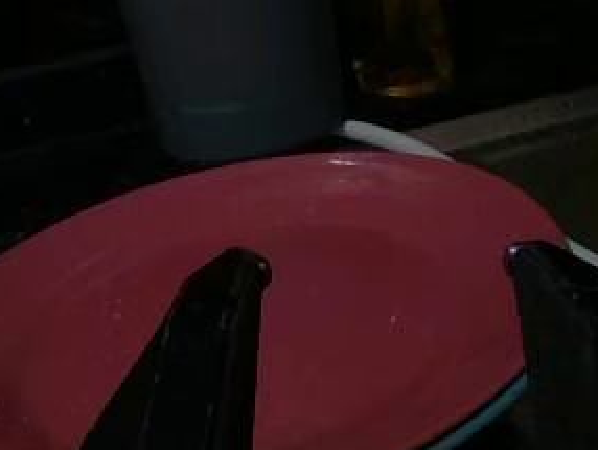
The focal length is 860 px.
the point at <86, 358> camera range = 11.8 inches
the point at <588, 338> distance from viewpoint = 3.2 inches
measured depth of the point at <147, 124> = 21.9 inches
